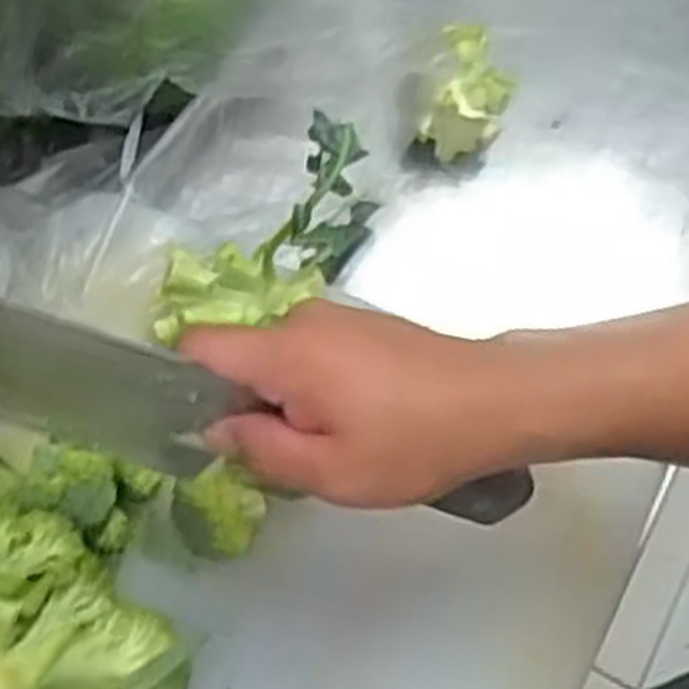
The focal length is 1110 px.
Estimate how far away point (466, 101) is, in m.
0.612
